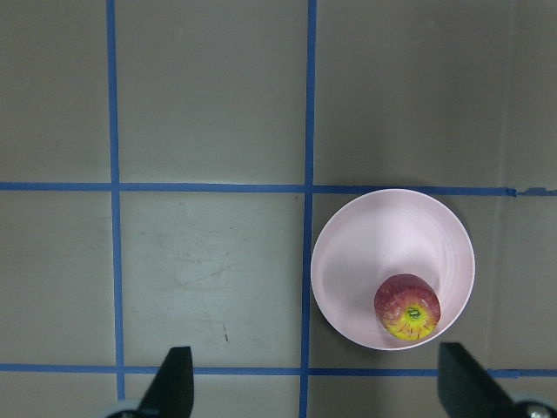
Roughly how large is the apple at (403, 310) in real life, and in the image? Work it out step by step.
Actual size: about 6.9 cm
Edges: (385, 329), (428, 286)
Apparent size = sqrt((428 - 385)^2 + (329 - 286)^2) = 61 px
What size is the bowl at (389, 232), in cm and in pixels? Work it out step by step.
Actual size: about 19.9 cm
Edges: (311, 269), (474, 269)
Apparent size = 474 - 311 = 163 px
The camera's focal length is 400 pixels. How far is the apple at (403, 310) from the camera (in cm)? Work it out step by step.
Distance = focal length * actual size / apparent size = 400 * 6.9 / 61 = 45.2 cm
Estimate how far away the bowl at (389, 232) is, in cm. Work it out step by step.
Distance = focal length * actual size / apparent size = 400 * 19.9 / 163 = 48.8 cm
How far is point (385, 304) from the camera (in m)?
0.46
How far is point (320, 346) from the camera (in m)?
0.53
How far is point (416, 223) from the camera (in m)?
0.50
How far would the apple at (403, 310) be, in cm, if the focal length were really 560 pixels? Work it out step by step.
Distance = focal length * actual size / apparent size = 560 * 6.9 / 61 = 63.3 cm
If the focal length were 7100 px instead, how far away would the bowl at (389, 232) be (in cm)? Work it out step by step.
Distance = focal length * actual size / apparent size = 7100 * 19.9 / 163 = 866.8 cm
